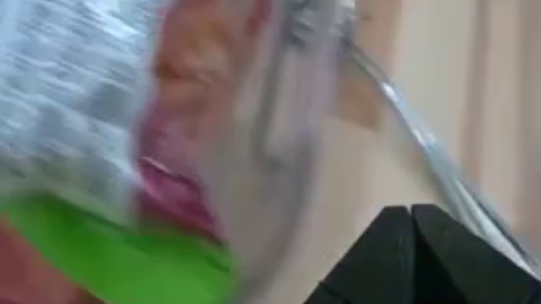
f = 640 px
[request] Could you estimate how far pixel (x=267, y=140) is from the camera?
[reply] 23 centimetres
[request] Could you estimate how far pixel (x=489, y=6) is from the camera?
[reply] 30 centimetres
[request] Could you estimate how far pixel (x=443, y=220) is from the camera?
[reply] 10 centimetres
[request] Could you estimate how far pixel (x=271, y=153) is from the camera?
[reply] 22 centimetres
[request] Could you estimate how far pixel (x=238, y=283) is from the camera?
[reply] 20 centimetres
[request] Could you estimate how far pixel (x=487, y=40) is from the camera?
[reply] 29 centimetres
